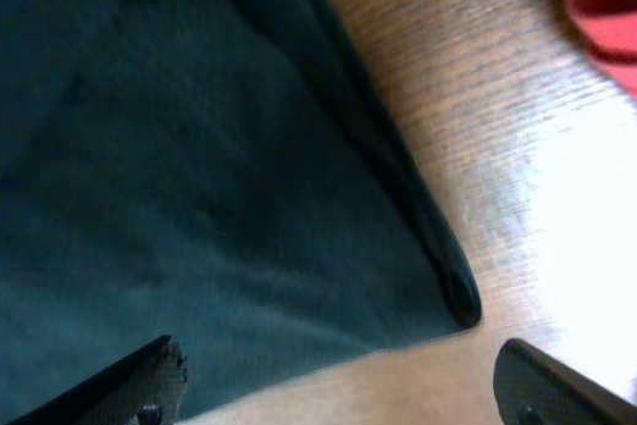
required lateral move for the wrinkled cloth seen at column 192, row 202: Left.
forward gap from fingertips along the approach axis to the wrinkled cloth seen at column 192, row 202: 2.4 centimeters.
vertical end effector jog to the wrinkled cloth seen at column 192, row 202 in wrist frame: 3.0 centimeters up.
